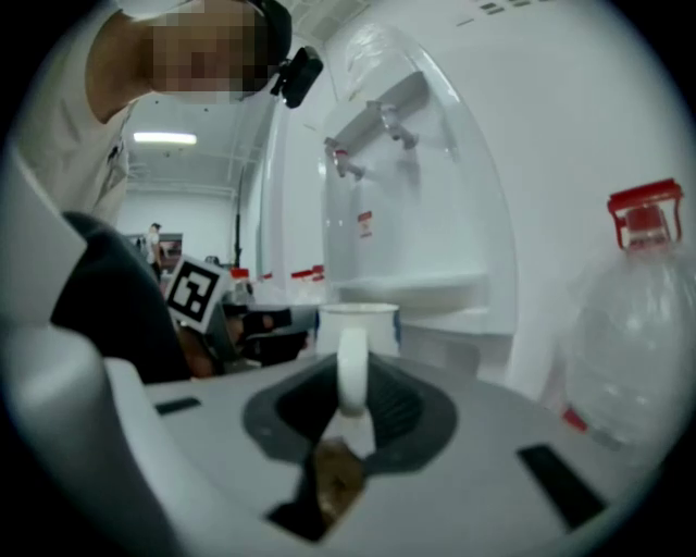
Operator: In the actual world, the spot at (330, 126) is how far from the spot at (348, 348) in inches? Roughly is fine.
Robot: 16
Operator: In the actual world, the spot at (209, 247) is how far from the cup near (359, 322) in inches? Roughly is fine.
Robot: 187
Operator: In the actual world, the spot at (461, 300) is how far from the spot at (263, 181) in inches? Roughly is fine.
Robot: 37
Operator: In the actual world, the spot at (224, 238) is how far from the spot at (501, 307) in inches? Roughly is fine.
Robot: 189
Operator: For my depth test, please say which of the spot at (263, 181) and the spot at (224, 238) is the farther object.
Robot: spot at (224, 238)
Operator: Is the camera more than 6 inches away from the cup near (359, 322)? Write 1 for yes and 0 for no.
Robot: 0
Operator: Guess how far the spot at (348, 348) is from the lens. Give it in inches. Roughly is fine.
Robot: 4
Operator: In this picture, how far from the camera is the spot at (209, 247) in inches? Roughly is fine.
Robot: 129
